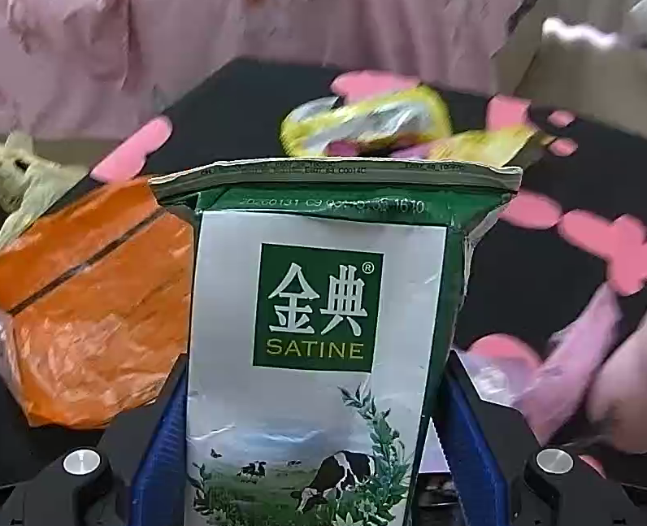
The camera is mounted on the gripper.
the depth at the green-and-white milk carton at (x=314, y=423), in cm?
I'd say 9.5 centimetres.
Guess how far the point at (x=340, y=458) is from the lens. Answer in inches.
Its depth is about 3.7 inches.
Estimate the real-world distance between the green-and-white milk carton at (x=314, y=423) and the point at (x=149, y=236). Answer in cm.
It's about 17.4 centimetres.
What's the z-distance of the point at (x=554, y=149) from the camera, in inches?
Roughly 14.1 inches from the viewpoint.
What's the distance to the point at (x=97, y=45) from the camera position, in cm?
63.6 centimetres, roughly.
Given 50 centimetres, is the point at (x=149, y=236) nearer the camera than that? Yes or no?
yes
